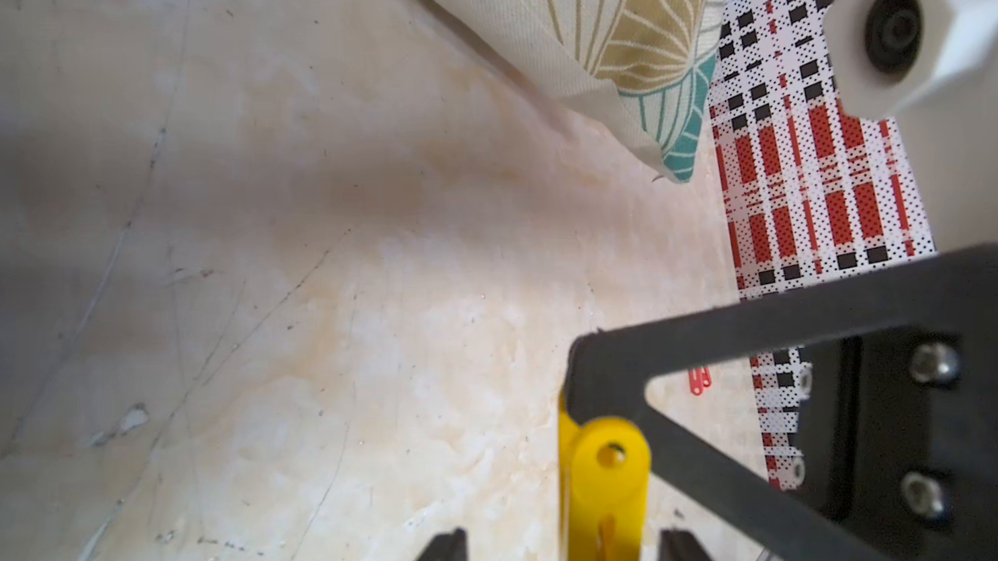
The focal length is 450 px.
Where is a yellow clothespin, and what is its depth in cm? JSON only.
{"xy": [604, 457], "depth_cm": 7.6}
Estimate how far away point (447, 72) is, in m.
0.259
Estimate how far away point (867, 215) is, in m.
0.591
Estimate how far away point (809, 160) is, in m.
0.635
